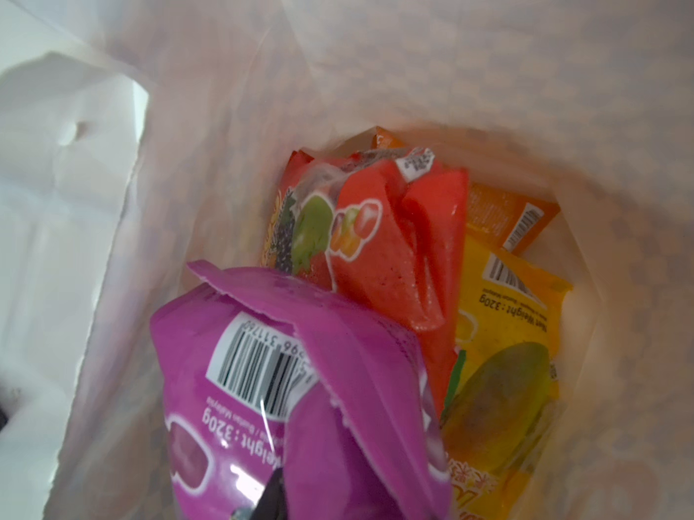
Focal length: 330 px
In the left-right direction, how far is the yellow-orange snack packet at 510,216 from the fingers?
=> 4.9 inches right, roughly.
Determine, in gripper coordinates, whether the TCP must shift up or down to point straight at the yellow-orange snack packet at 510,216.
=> Move up.
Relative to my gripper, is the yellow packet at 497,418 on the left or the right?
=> Going by the photo, right.
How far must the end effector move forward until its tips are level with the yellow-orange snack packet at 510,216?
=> The yellow-orange snack packet at 510,216 is 6.0 inches ahead.
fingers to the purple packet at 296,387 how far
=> approx 1.2 inches
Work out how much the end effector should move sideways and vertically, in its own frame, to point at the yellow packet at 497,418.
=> Shift 4.0 inches right and 2.2 inches down.
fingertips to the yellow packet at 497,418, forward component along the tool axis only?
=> Still 3.1 inches.
